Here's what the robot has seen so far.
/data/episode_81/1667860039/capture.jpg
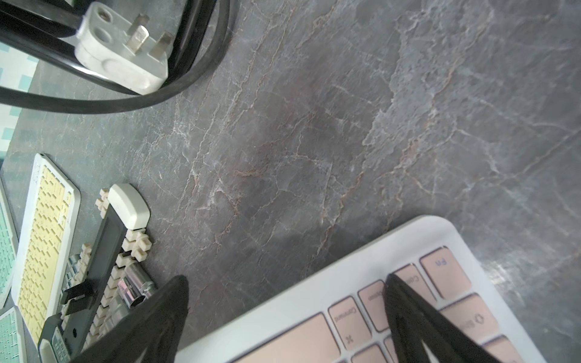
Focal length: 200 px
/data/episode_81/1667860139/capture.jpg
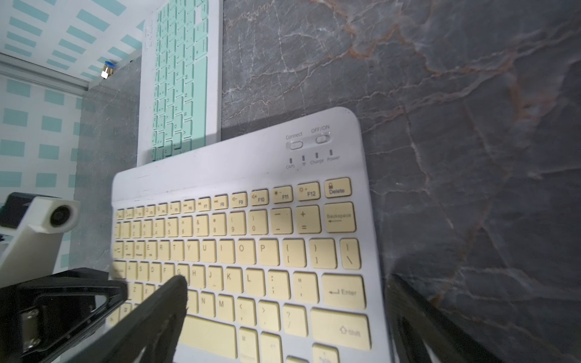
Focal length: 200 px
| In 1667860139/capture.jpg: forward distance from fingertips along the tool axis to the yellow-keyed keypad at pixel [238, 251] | 3.8 centimeters |
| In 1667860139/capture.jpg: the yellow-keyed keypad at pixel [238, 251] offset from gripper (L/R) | Left 3.2 centimeters |
